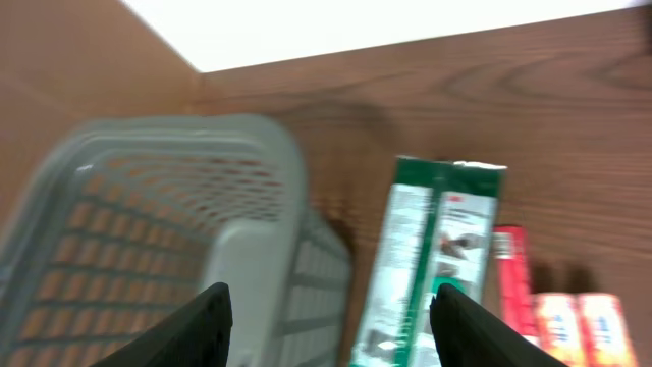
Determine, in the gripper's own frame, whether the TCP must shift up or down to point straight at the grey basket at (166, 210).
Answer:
down
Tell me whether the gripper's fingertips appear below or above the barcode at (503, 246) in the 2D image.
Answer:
below
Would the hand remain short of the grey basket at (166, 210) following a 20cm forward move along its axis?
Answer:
yes
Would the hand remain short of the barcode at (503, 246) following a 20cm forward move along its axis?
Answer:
yes
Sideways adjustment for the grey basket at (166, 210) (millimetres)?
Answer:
left 221mm
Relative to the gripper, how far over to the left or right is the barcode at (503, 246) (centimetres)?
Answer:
right 21.1cm
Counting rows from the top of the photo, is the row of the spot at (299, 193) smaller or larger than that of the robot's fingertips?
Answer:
smaller
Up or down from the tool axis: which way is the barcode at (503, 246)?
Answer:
down
